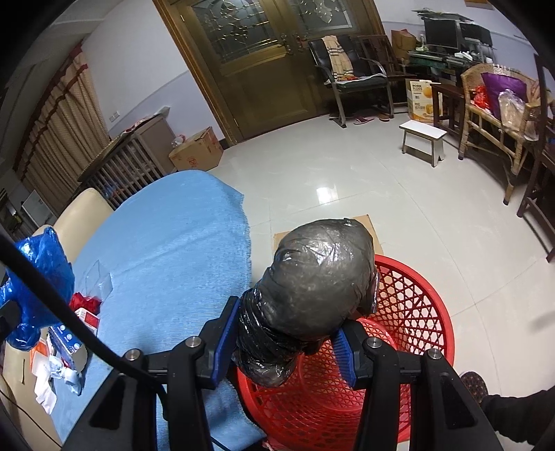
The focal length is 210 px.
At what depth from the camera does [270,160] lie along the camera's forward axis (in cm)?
175.4

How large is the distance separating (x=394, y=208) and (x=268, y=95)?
1955 millimetres

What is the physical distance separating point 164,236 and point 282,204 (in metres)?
1.002

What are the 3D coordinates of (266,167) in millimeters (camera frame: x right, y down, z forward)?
(-118, -651, 1703)

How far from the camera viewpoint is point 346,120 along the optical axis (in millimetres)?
1838

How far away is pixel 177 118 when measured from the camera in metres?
1.996

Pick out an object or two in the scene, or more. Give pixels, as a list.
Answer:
- red mesh basket (416, 305)

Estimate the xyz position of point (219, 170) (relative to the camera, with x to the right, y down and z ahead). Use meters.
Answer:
(-0.618, -0.751, 2.016)

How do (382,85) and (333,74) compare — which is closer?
(382,85)

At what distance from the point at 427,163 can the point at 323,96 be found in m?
1.576

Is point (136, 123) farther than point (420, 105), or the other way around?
point (136, 123)

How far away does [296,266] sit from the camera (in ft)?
0.275

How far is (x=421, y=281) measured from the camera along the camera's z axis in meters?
0.205

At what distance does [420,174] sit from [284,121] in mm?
1772

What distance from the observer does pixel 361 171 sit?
49.51 inches

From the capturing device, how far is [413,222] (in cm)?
88.9

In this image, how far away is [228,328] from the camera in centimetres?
8.7

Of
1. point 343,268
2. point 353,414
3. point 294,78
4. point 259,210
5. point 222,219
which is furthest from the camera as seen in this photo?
point 294,78
